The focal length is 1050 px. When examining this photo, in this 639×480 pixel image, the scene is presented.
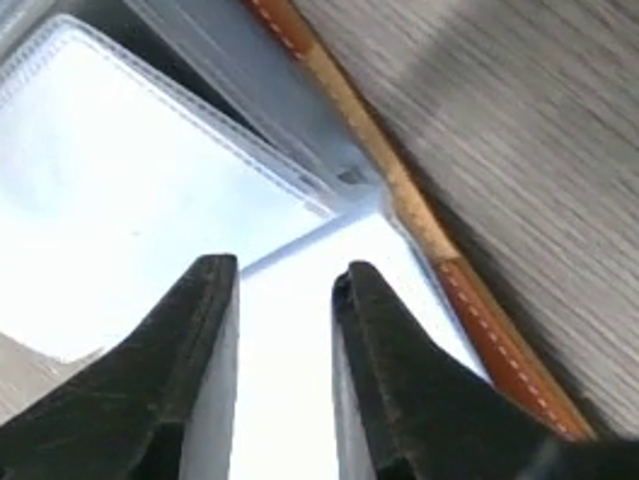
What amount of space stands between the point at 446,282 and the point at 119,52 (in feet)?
0.224

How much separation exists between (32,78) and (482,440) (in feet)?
0.354

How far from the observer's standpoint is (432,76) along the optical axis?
16.8 centimetres

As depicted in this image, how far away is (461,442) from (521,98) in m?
0.090

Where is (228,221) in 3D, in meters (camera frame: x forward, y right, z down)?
(0.177, -0.015, -0.003)

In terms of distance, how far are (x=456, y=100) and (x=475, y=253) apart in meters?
0.030

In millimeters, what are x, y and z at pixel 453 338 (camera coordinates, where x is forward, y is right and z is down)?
(184, 23, 17)

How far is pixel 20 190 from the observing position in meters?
0.184

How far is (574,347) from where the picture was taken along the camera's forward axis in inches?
7.31

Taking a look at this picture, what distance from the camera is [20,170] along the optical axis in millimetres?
180

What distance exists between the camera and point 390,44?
16.9cm

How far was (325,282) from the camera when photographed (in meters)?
0.184

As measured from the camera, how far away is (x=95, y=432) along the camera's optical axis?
8.5cm

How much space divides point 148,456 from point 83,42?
3.62 inches

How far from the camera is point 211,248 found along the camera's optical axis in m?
0.183

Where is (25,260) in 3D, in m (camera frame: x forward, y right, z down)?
(0.198, -0.056, 0.004)

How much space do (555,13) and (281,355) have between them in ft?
0.269

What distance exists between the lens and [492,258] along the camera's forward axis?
183mm
